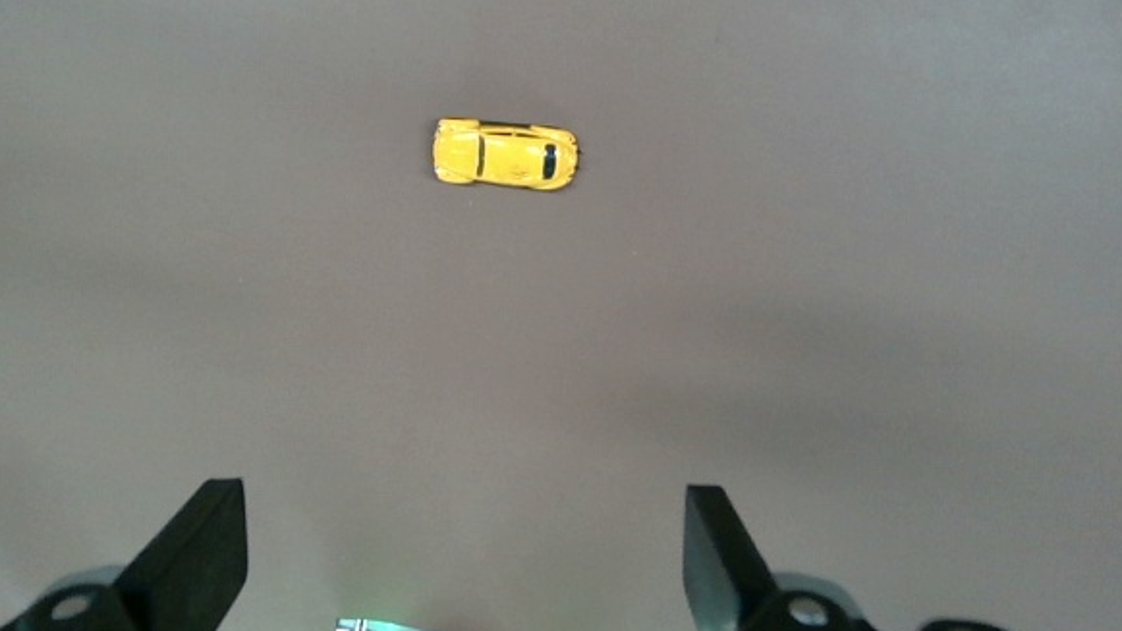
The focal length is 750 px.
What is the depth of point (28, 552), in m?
0.672
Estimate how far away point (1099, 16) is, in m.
0.528
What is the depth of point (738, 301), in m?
0.588
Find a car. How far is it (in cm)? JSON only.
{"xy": [474, 149], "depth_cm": 54.5}
